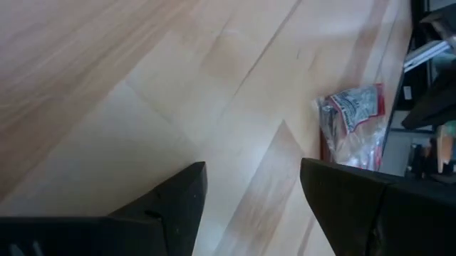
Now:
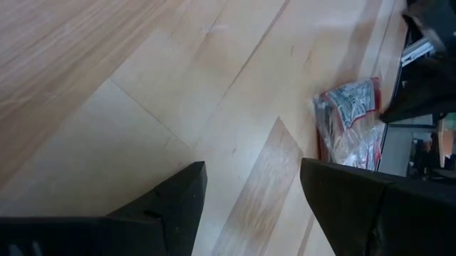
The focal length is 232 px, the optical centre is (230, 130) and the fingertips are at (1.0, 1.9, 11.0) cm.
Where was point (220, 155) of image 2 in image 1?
[226, 156]
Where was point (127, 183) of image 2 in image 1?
[132, 184]
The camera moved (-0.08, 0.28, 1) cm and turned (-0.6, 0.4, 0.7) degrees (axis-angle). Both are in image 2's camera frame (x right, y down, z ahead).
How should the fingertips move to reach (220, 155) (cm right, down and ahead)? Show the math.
Same point in image 1: (226, 156)
Lens distortion: small
With the camera's turn undone = (226, 156) rotated by (0.6, -0.4, -0.7) degrees = (225, 154)
Disparity in x = 225 − 220 = 5 px, too small to triangulate
Estimated depth ≈ 12.0 cm
Right of the camera = (x − centre x) × depth ÷ focal length = (220 − 230) × 12.0 ÷ 232 = -0.5 cm
Down from the camera = (y − centre y) × depth ÷ focal length = (155 − 130) × 12.0 ÷ 232 = 1.3 cm
Offset = (right, down, depth) − fingertips = (-0.5, 1.3, 12.0) − (1.0, 1.9, 11.0) = (-1.5, -0.6, 1.0) cm
Between the fingers? maybe
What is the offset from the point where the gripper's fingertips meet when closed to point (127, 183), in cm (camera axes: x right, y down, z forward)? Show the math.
Same point in image 1: (132, 184)
Lens distortion: small
With the camera's turn undone = (132, 184) rotated by (0.6, -0.4, -0.7) degrees = (131, 183)
Disparity in x = 131 − 127 = 4 px, too small to triangulate
Estimated depth ≈ 9.1 cm
Right of the camera = (x − centre x) × depth ÷ focal length = (127 − 230) × 9.1 ÷ 232 = -4.0 cm
Down from the camera = (y − centre y) × depth ÷ focal length = (183 − 130) × 9.1 ÷ 232 = 2.1 cm
Offset = (right, down, depth) − fingertips = (-4.0, 2.1, 9.1) − (1.0, 1.9, 11.0) = (-5.0, 0.2, -1.9) cm
Between the fingers? no
